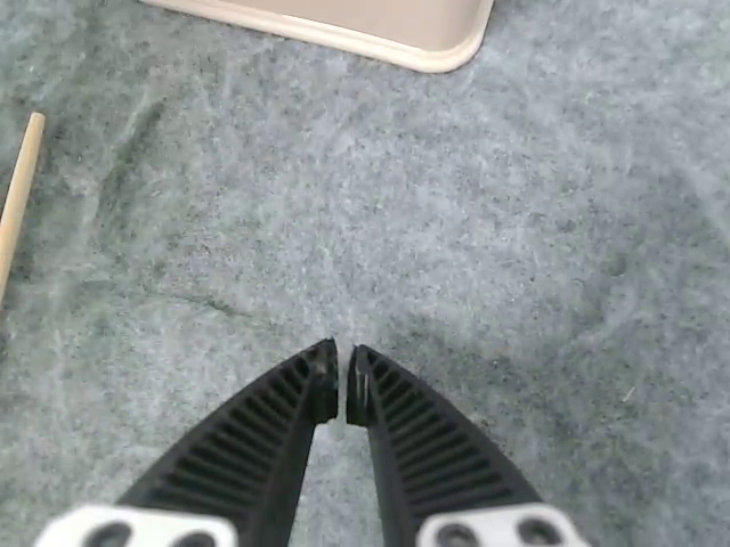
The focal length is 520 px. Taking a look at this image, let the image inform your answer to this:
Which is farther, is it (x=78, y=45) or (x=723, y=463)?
(x=78, y=45)

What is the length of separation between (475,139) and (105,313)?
13.5cm

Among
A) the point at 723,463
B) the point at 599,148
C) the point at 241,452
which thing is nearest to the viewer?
the point at 241,452

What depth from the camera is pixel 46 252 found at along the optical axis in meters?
0.175

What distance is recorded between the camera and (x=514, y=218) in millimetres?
169

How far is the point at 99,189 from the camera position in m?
0.181

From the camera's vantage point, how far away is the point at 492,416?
0.491ft

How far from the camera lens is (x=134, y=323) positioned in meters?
0.165

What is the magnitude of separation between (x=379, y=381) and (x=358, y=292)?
0.052m

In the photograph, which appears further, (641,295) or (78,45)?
(78,45)

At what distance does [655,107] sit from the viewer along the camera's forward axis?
0.176 m

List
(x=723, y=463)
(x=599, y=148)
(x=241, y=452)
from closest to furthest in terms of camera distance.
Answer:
(x=241, y=452) < (x=723, y=463) < (x=599, y=148)

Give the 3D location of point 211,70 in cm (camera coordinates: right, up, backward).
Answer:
(-5.5, 7.4, -19.3)

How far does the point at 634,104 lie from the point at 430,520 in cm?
16.0

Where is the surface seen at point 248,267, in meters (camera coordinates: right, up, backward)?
(-0.037, 0.000, -0.170)

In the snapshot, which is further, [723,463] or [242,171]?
[242,171]

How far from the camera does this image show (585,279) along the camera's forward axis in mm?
161

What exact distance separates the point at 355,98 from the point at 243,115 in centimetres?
4.1

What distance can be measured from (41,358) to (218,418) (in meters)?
0.097

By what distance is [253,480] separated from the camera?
86 millimetres

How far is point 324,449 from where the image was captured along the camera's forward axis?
150mm

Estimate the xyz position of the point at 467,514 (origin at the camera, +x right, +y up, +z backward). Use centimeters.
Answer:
(1.6, -3.6, -7.6)

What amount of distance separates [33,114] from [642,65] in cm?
21.8
